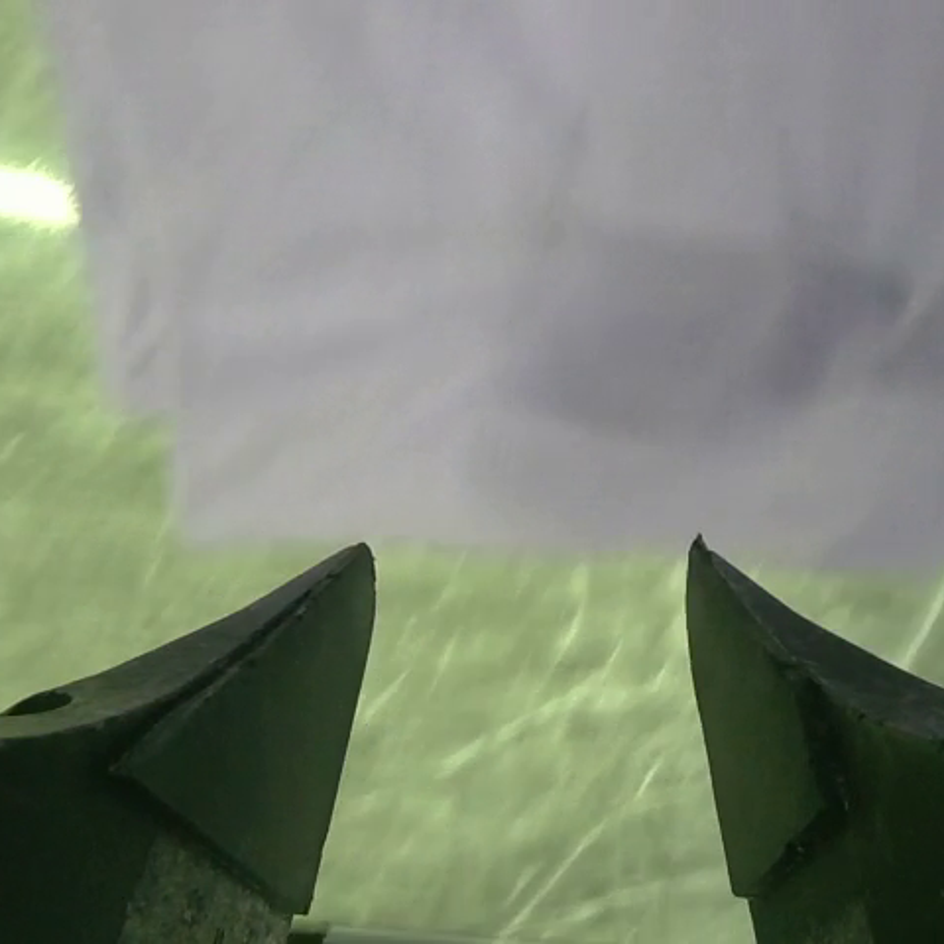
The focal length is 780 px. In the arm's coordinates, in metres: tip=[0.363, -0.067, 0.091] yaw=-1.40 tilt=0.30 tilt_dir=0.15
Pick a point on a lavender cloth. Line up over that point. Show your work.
Lavender cloth: pixel (581, 276)
Going straight down, the gripper lands at: (536, 383)
Error right in the picture: about 0.012 m
Error up in the picture: about 0.030 m
Picture right, in the arm's axes = (cos(yaw), sin(yaw)) = (cos(-1.40), sin(-1.40)) = (0.170, -0.985)
Picture up, in the arm's axes = (-sin(yaw), cos(yaw)) = (0.985, 0.170)
Move = error right * picture right + error up * picture up = 0.012 * (0.170, -0.985) + 0.030 * (0.985, 0.170) = (0.032, -0.007) m
Goal = tip + move = (0.363, -0.067) + (0.032, -0.007) = (0.395, -0.074) m
Length of the move = sqrt(0.032^2 + (-0.007)^2) = 0.033 m
Lined up before the move (within 0.02 m)? 0.033 >= 0.02, so no
